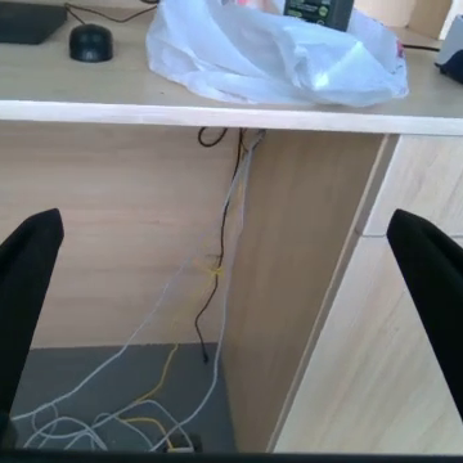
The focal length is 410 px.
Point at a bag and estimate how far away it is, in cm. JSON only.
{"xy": [245, 55], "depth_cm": 36.8}
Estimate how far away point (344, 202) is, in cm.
51.0
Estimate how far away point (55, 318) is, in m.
1.13
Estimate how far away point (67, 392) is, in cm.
109.6
